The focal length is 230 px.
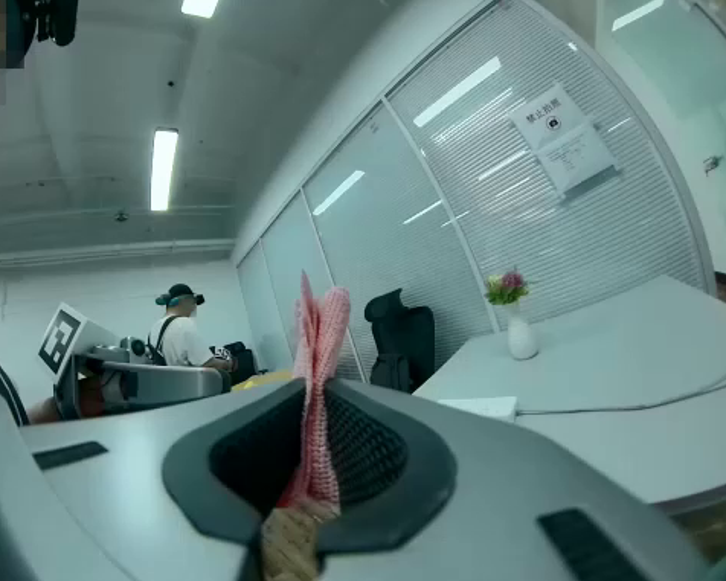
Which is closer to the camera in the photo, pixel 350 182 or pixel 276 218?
pixel 350 182

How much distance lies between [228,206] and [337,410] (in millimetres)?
4026

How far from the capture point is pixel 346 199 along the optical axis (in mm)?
1792

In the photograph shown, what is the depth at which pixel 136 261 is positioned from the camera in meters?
2.567

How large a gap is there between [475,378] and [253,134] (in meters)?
3.414

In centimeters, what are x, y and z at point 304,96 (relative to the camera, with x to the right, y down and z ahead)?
(-53.6, -201.3, 186.3)

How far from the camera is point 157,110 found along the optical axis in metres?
1.465

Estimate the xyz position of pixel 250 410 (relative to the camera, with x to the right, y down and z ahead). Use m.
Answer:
(-0.038, 0.044, 0.071)

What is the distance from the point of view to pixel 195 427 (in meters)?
0.051

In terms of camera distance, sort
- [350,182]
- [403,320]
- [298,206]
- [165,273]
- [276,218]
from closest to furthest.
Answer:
[403,320]
[350,182]
[298,206]
[276,218]
[165,273]

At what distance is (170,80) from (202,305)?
321.8cm

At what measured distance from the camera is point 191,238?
10.175 feet

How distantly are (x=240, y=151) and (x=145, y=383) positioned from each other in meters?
3.533

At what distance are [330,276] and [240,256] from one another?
2.215 meters

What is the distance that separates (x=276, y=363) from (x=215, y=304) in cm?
149.7

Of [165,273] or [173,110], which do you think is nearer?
[173,110]

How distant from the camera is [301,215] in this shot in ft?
7.268

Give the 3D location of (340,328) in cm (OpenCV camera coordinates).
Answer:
(-1.1, 1.9, 11.2)

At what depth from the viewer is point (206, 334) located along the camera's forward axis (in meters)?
3.164

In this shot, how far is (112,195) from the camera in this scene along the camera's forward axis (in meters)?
1.984

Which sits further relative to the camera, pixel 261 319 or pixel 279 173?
pixel 261 319

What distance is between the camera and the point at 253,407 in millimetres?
73

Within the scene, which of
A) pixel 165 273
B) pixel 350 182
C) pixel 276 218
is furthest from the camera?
pixel 165 273
